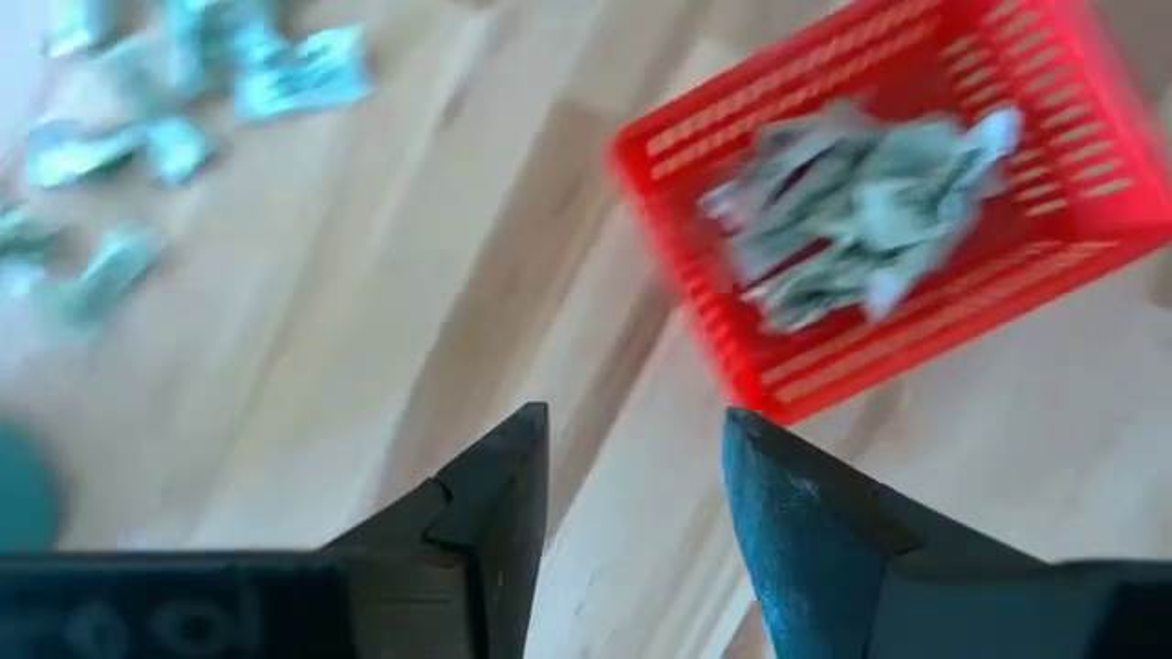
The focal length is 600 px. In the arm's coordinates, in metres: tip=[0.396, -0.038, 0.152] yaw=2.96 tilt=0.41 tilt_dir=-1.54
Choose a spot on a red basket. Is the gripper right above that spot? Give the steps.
Red basket: pixel (918, 55)
Where the gripper would land: (647, 396)
Offset right in the image ≈ 0.105 m
Offset up in the image ≈ 0.132 m
Image right, in the arm's axes = (cos(yaw), sin(yaw)) = (cos(2.96), sin(2.96)) = (-0.984, 0.181)
Image up, in the arm's axes = (-sin(yaw), cos(yaw)) = (-0.181, -0.984)
Move = offset right × image right + offset up × image up = 0.105 × (-0.984, 0.181) + 0.132 × (-0.181, -0.984) = (-0.127, -0.111) m
Target = tip + move = (0.396, -0.038) + (-0.127, -0.111) = (0.269, -0.149) m
Length of the move = √((-0.127)² + (-0.111)²) = 0.169 m
Lined up (within 0.02 m)? 0.169 ≥ 0.02, so no
